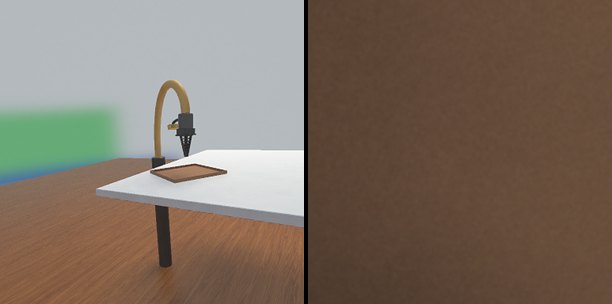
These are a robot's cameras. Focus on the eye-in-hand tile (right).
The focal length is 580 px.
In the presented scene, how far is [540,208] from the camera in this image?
0.700 ft

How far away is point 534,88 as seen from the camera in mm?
202

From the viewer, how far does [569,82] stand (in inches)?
7.83

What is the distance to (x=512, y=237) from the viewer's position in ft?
0.718

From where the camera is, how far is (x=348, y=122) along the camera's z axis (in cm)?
22.2

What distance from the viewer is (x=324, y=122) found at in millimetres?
225
